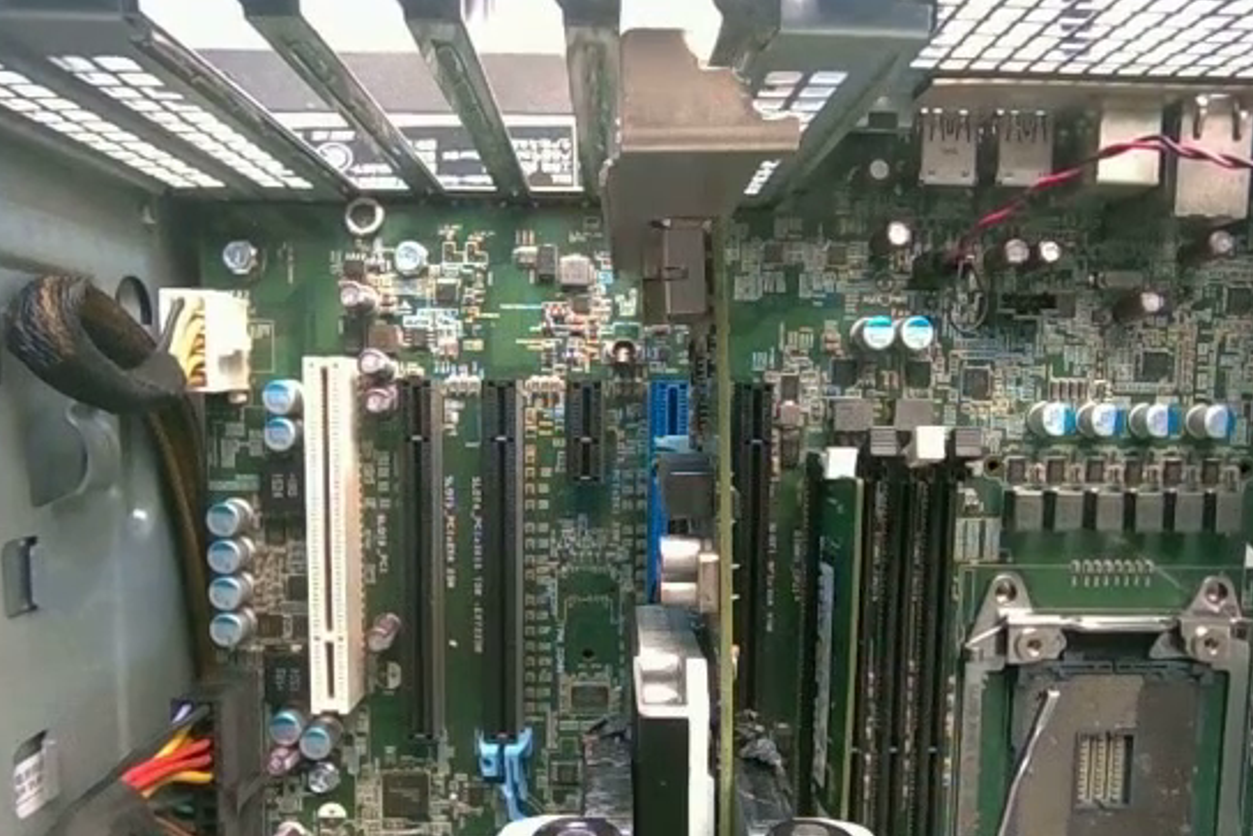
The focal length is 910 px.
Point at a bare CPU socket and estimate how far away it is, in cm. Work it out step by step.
Position in the image: (1106, 738)
Edges: (966, 713), (1249, 725)
Size in pixels = sqrt((1249 - 966)^2 + (725 - 713)^2) = 283 px
True size: about 7.7 cm
Distance = focal length * true size / size in pixels = 910 * 7.7 / 283 = 24.8 cm
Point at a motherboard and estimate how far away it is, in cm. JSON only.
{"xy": [519, 588], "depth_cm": 22.8}
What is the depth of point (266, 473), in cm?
22.5
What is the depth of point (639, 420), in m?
0.23
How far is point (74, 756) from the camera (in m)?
0.18
